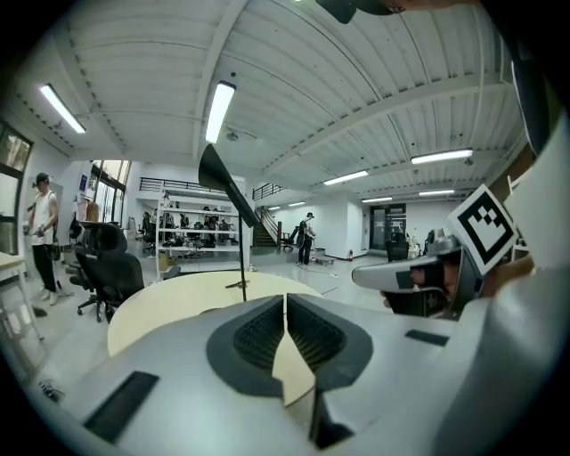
far object the spot at pixel [394, 141] vs the spot at pixel [240, 152]:
the spot at pixel [240, 152]
the spot at pixel [165, 169] distance from viewpoint:
5.66 m
the spot at pixel [394, 146] camera distance:
2.12 m
